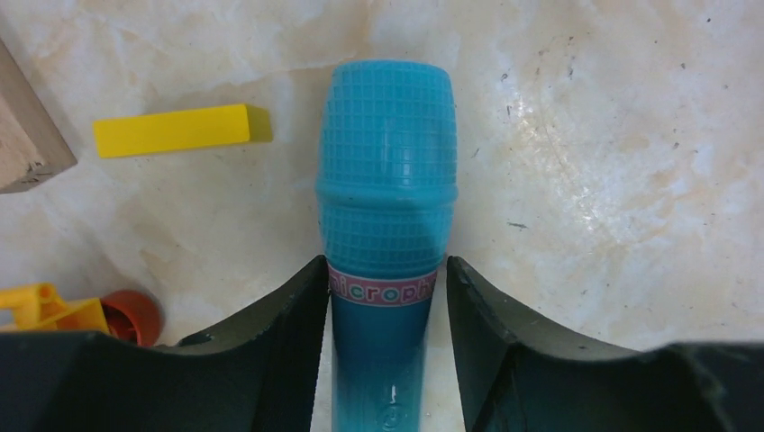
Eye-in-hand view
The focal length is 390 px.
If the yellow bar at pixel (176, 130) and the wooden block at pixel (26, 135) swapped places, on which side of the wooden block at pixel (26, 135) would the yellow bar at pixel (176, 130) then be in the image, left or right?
left

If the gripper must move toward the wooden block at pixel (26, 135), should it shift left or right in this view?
left

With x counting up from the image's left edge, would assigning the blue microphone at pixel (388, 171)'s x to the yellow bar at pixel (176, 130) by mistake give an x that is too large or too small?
too large

